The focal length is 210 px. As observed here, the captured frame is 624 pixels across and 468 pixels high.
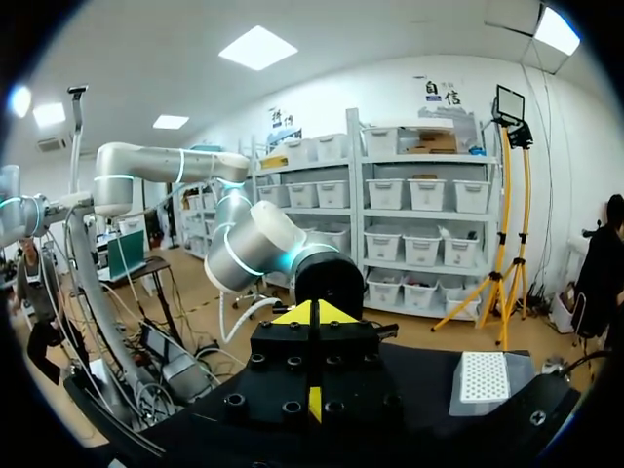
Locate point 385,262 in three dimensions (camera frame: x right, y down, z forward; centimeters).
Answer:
(56.1, 28.2, 158.4)

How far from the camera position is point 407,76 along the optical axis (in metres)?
1.562

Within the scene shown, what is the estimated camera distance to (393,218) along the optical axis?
183.9cm

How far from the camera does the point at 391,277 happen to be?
1.816 m

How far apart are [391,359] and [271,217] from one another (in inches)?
16.05

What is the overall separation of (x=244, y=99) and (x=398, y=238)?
2.937 metres

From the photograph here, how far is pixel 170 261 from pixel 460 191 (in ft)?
15.206

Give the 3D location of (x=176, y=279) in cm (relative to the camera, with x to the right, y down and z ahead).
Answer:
(-210.9, 78.0, 253.2)

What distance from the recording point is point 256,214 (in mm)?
312

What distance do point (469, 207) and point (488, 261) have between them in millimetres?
581

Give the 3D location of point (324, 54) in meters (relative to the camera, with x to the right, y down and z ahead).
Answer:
(0.086, -1.866, 1.625)

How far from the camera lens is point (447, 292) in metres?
1.418

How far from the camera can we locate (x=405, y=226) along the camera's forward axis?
5.736ft

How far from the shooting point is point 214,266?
31.3cm

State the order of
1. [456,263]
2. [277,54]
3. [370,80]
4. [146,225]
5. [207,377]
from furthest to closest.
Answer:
[146,225], [370,80], [277,54], [456,263], [207,377]

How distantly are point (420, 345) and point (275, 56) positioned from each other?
2.956m

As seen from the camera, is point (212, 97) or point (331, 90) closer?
point (331, 90)

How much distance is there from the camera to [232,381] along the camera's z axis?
1.067 ft

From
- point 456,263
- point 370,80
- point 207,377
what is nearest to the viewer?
point 207,377

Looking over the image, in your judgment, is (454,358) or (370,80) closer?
(454,358)

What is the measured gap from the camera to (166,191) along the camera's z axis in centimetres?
458.6

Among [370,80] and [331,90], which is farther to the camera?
[331,90]

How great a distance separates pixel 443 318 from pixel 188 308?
100.97 inches
